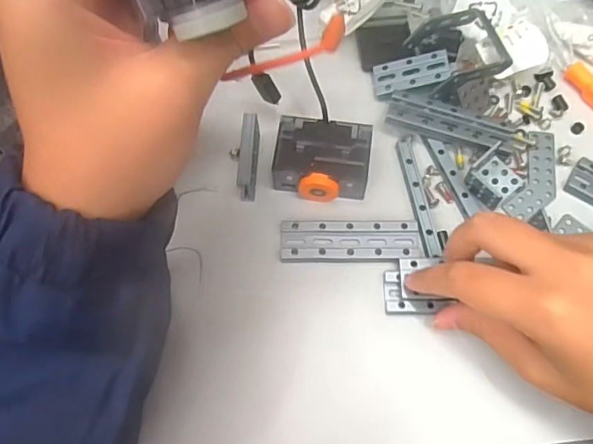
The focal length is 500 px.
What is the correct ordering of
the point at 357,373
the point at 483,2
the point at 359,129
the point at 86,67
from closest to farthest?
the point at 86,67
the point at 357,373
the point at 359,129
the point at 483,2

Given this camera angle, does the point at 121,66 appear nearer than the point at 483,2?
Yes

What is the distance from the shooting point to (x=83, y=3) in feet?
0.498

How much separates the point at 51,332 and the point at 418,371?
182mm

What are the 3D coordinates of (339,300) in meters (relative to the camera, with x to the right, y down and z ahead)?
(0.025, 0.044, 0.279)

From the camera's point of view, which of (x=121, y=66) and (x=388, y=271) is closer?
(x=121, y=66)

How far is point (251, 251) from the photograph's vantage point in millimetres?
292

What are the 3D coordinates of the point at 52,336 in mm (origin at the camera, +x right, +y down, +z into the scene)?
(-83, 39, 172)

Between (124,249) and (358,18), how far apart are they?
8.40 inches

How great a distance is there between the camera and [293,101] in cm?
33.6

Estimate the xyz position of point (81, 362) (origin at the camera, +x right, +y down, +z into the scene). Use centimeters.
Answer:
(-7.7, 5.0, 18.0)

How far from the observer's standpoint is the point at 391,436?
0.256 meters

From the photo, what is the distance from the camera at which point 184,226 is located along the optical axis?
0.962ft

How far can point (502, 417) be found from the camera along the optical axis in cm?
25.2

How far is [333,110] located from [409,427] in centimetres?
19.9

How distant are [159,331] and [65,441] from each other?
52 mm

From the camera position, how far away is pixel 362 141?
29.5 cm

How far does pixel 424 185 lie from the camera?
0.302 meters

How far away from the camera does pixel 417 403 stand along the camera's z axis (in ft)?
0.857

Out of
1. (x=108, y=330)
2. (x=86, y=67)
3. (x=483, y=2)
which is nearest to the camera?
(x=86, y=67)

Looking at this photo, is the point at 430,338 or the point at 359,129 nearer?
the point at 430,338

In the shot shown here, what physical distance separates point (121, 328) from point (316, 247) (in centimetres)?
12.8

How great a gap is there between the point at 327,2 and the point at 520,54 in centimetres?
13.4
